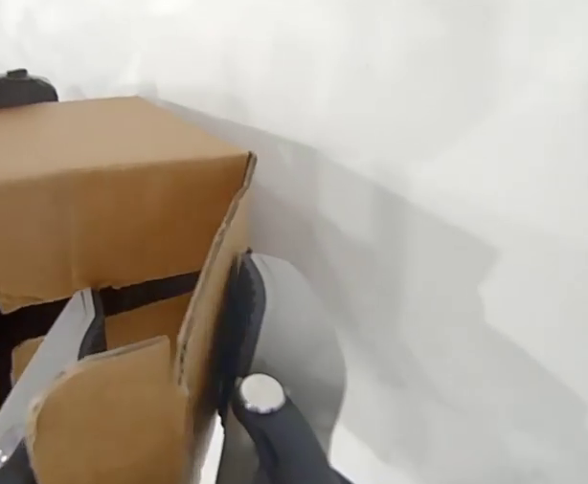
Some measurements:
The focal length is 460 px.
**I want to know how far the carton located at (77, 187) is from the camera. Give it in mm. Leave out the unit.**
106

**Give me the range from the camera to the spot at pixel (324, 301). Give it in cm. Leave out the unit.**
16.0

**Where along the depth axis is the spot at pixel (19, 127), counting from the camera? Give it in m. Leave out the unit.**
0.129

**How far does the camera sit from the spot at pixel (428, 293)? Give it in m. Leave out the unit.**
0.138

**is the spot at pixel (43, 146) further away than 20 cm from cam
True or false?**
False

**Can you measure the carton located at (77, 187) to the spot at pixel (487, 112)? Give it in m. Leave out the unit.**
0.100

